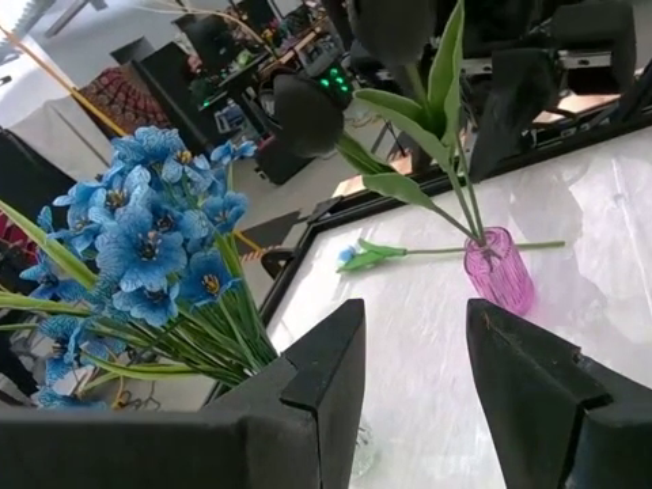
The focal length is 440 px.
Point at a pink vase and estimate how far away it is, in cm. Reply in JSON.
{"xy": [500, 269], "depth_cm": 39.4}
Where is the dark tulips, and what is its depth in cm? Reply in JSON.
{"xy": [307, 112], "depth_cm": 22.5}
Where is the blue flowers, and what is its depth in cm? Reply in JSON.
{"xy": [141, 251], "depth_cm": 17.9}
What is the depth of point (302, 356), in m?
0.074
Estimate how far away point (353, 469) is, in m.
0.375
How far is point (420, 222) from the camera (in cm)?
64.6
